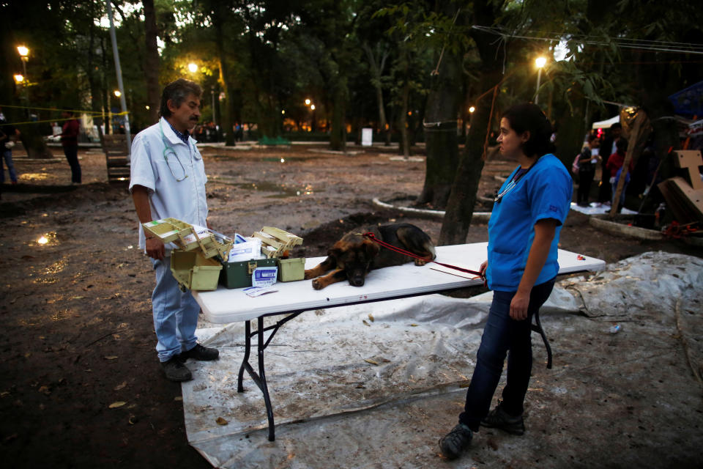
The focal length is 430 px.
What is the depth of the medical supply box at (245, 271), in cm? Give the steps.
Endpoints: (221, 271), (277, 266)
Actual span: about 39.9 cm
Span in pixels = sqrt((277 - 221)^2 + (271 - 266)^2) = 56 px
Distance = focal length * actual span / span in pixels = 430 * 39.9 / 56 = 306.4 cm
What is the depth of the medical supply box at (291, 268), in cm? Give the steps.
Endpoints: (278, 270), (305, 270)
Actual span: about 20.3 cm
Span in pixels = 305 - 278 = 27 px
Distance = focal length * actual span / span in pixels = 430 * 20.3 / 27 = 323.3 cm
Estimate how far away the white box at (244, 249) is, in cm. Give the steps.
Endpoints: (229, 253), (261, 252)
Actual span: about 23.2 cm
Span in pixels = sqrt((261 - 229)^2 + (253 - 252)^2) = 32 px
Distance = focal length * actual span / span in pixels = 430 * 23.2 / 32 = 311.8 cm
